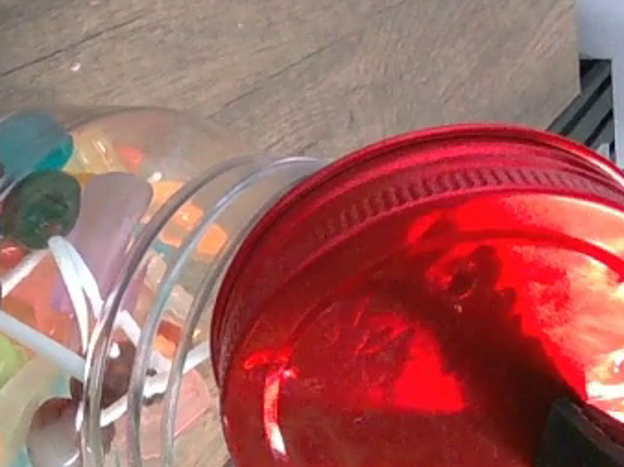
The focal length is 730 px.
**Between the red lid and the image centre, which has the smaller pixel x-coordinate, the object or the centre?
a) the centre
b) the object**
a

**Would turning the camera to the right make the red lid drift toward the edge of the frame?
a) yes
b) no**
b

